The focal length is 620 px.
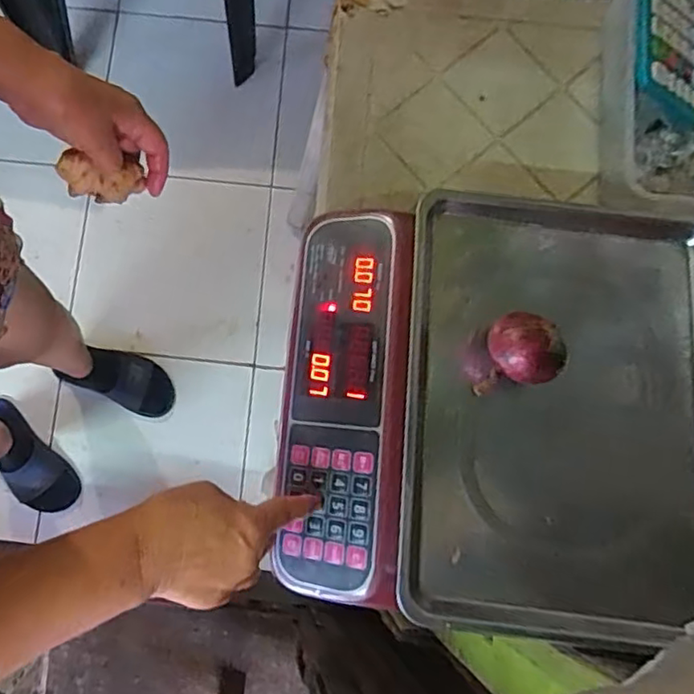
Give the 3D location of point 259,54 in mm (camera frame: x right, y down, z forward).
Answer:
(-209, -677, 1373)

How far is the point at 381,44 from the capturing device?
0.643 m

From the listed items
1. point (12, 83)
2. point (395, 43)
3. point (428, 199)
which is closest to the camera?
point (12, 83)

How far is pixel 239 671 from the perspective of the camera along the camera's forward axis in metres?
1.247

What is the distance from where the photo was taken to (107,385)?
3.800 ft

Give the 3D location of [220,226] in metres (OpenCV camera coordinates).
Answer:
(-0.279, -0.264, 1.291)

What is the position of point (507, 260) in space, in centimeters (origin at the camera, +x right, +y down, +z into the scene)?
(12.2, -7.2, 53.1)

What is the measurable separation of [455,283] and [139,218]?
935mm

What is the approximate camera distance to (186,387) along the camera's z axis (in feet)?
4.052

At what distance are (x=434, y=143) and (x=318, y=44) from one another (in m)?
0.847

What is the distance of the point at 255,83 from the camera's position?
1.379 meters

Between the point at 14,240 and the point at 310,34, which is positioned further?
the point at 310,34

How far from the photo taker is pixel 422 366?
1.718 ft

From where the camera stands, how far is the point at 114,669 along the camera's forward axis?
121.7 centimetres

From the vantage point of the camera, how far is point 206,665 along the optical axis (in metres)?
1.249

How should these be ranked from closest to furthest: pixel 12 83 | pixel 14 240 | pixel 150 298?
pixel 12 83 < pixel 14 240 < pixel 150 298

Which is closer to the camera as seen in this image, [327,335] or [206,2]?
[327,335]

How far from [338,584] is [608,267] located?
33.0 centimetres

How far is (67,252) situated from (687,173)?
3.437ft

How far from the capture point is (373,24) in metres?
0.649

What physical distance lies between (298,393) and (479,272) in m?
0.179

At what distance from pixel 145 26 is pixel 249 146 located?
14.30 inches
